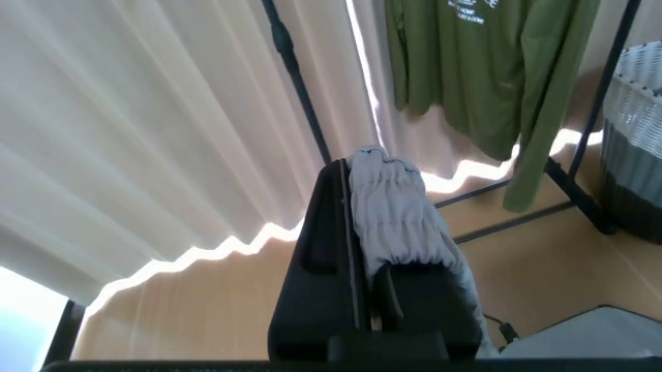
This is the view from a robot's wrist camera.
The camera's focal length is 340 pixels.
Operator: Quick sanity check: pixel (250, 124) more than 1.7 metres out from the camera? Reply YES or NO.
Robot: NO
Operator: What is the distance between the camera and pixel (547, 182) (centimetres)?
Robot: 120.7 centimetres
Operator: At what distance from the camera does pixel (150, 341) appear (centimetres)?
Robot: 130.4 centimetres
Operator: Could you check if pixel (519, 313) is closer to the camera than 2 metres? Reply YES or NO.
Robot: YES
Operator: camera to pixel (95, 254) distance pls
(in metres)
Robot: 1.304 metres
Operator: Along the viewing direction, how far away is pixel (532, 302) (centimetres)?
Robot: 99.6 centimetres
